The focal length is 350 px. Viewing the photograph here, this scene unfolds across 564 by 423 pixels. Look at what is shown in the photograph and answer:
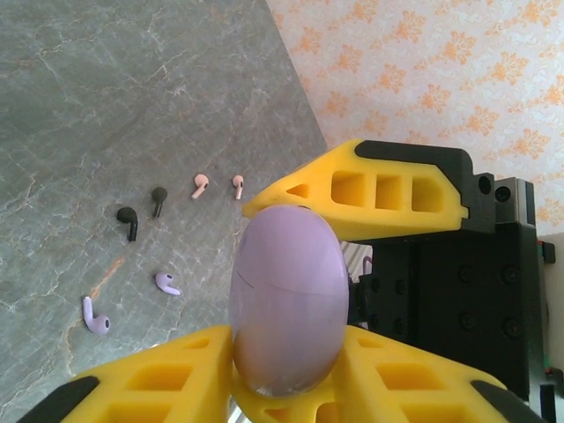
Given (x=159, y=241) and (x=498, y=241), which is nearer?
(x=498, y=241)

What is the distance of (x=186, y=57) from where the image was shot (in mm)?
449

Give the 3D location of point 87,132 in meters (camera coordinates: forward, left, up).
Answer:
(0.316, 0.175, 0.073)

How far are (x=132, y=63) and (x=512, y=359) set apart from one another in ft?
1.358

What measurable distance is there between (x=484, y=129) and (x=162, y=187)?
0.598 m

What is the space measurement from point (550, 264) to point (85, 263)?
1.005ft

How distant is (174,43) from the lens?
43.8 cm

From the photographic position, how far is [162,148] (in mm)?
382

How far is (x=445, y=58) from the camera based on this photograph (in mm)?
630

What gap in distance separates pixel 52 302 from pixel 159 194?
5.38 inches

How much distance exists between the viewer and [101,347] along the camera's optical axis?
0.920 ft

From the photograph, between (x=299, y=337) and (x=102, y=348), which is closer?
(x=299, y=337)

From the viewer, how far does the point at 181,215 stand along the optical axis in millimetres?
381

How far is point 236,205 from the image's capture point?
0.458m

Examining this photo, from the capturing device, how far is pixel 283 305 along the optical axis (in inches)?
2.87

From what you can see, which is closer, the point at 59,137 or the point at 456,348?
the point at 456,348

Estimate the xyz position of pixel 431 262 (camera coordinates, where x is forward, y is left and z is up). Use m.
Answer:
(0.137, -0.061, -0.020)
